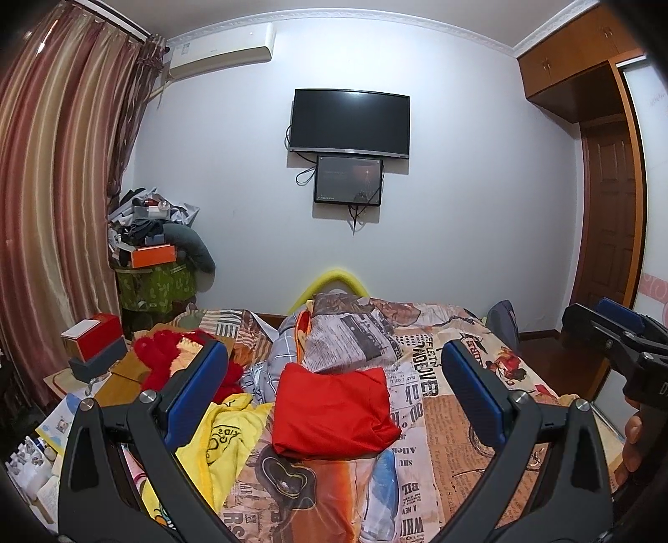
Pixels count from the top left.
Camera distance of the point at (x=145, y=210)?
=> 122 centimetres
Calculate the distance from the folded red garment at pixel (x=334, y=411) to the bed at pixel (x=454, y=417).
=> 25 centimetres
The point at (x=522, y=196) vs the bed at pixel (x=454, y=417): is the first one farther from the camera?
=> yes
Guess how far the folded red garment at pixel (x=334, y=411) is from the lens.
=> 47 centimetres
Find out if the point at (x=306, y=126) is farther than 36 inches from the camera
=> yes
